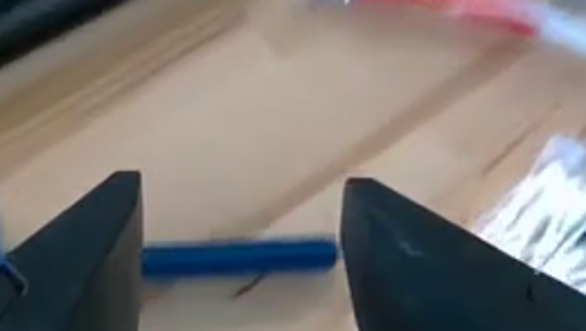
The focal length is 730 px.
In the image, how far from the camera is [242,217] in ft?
0.781

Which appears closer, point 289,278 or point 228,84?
point 289,278

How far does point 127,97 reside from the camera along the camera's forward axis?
0.802 feet

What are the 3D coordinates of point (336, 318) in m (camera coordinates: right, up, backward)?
(0.012, -0.046, -0.233)

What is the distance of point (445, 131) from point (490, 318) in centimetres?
19.9

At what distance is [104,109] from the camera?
24.1cm

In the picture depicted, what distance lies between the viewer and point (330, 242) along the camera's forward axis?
23.9 centimetres

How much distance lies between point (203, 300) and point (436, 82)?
11.6 centimetres

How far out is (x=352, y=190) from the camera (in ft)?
0.352

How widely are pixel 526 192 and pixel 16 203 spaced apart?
164 millimetres

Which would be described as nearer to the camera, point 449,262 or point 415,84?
point 449,262

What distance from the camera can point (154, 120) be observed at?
24.3cm

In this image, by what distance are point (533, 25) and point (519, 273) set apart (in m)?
0.222

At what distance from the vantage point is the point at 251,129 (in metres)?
0.250

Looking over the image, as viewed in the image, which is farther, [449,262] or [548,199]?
[548,199]

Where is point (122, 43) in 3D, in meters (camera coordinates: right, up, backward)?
(-0.060, 0.043, -0.251)

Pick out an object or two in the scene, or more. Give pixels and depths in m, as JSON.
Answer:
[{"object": "slim blue stick", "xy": [235, 260], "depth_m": 0.226}]

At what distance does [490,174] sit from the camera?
263mm
